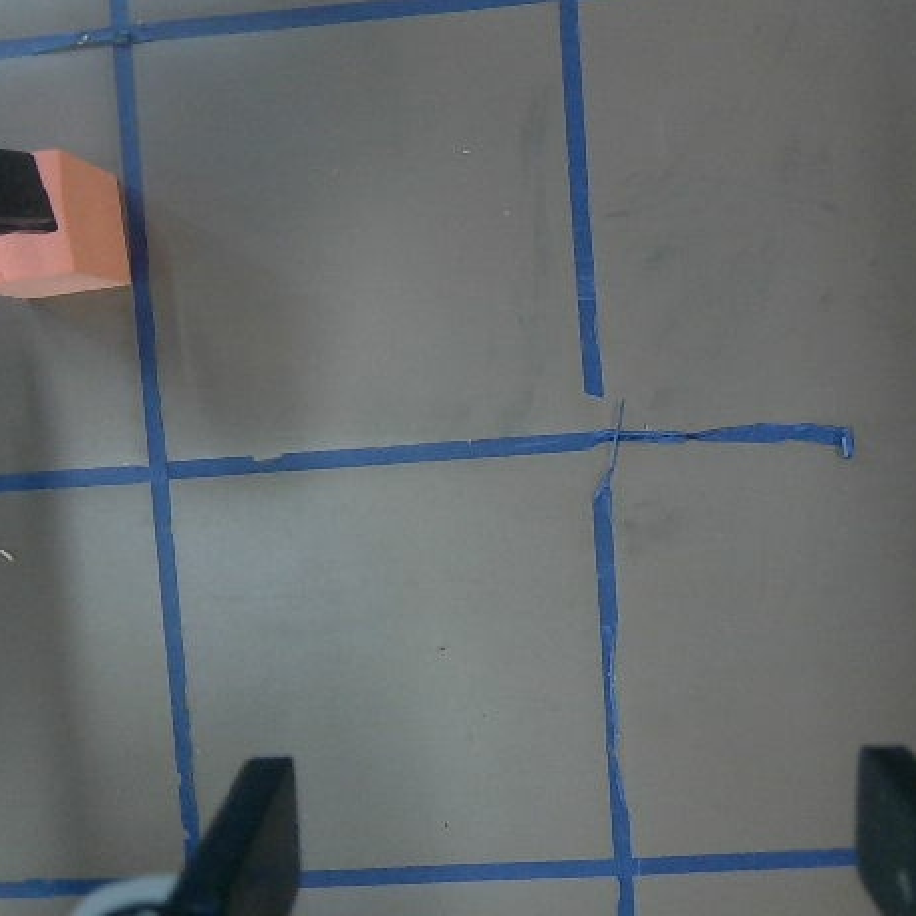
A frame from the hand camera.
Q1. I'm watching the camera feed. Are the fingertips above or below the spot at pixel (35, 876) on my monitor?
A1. above

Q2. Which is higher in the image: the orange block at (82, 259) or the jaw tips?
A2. the orange block at (82, 259)

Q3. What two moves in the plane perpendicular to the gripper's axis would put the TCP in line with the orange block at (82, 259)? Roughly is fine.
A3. left by 22 centimetres, then up by 12 centimetres

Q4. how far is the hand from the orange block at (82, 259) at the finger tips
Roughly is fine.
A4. 40 centimetres

